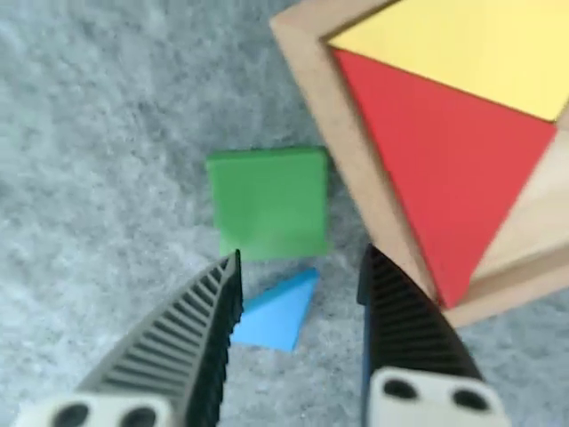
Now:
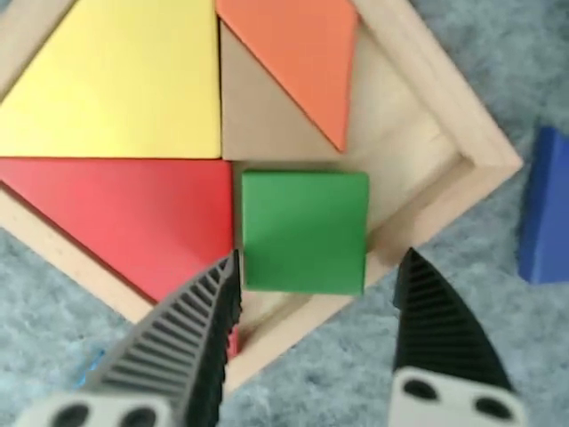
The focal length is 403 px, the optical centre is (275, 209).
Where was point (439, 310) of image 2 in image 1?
on the gripper
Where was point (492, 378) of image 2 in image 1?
on the gripper
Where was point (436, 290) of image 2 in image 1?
on the gripper
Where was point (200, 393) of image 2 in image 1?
on the gripper
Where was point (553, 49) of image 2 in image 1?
out of view
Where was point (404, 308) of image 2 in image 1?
on the gripper
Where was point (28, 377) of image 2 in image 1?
hidden
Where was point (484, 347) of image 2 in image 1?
on the gripper
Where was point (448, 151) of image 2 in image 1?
out of view
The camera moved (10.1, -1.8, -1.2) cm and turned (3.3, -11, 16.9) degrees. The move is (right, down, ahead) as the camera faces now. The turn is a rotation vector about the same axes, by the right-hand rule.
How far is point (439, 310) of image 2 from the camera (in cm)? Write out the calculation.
Match in image 1: it moves with the camera, so can't triangulate
Depth by eye ≈ 9.2 cm
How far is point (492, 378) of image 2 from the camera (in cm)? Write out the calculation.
Match in image 1: it moves with the camera, so can't triangulate
Depth by eye ≈ 7.6 cm
